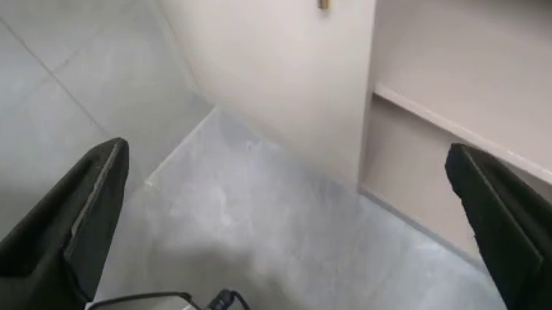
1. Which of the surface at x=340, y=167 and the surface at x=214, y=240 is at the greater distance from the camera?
the surface at x=214, y=240
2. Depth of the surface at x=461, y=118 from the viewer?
19.0 inches
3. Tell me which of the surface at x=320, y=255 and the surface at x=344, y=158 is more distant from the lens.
the surface at x=320, y=255
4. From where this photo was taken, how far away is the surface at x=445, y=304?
29.1 inches
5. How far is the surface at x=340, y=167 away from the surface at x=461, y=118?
9.4 inches
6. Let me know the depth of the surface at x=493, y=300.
29.0 inches
